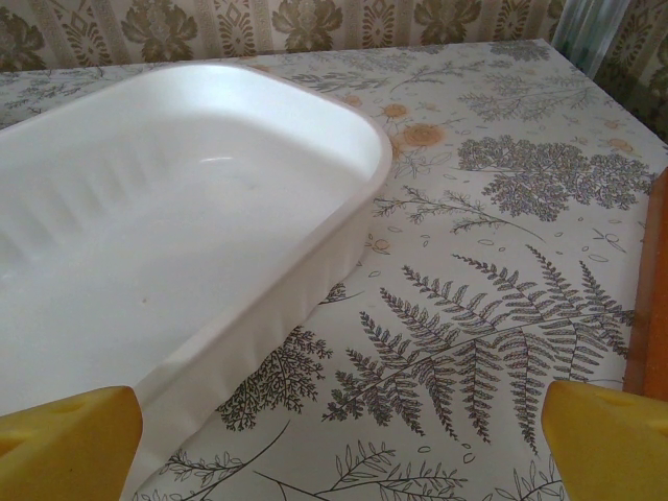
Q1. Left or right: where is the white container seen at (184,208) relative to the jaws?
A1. left

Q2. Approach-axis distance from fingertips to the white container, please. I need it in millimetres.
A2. ~165 mm

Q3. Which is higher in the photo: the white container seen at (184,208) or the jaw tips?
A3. the white container seen at (184,208)

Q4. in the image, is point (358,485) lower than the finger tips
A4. yes

